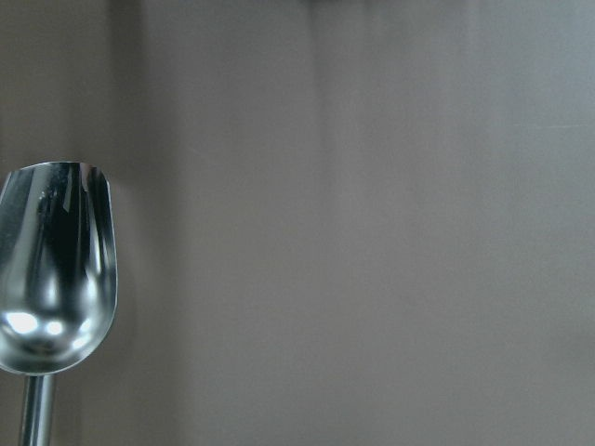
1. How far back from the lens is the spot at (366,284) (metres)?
0.343 metres or so.
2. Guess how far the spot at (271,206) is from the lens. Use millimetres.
It's 334 millimetres away.
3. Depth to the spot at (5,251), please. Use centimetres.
Estimated at 29.5 centimetres.
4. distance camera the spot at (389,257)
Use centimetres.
Somewhere near 34.3 centimetres.
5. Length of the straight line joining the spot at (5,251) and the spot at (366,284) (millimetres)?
About 262 millimetres apart.
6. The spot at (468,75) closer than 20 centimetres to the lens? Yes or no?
No
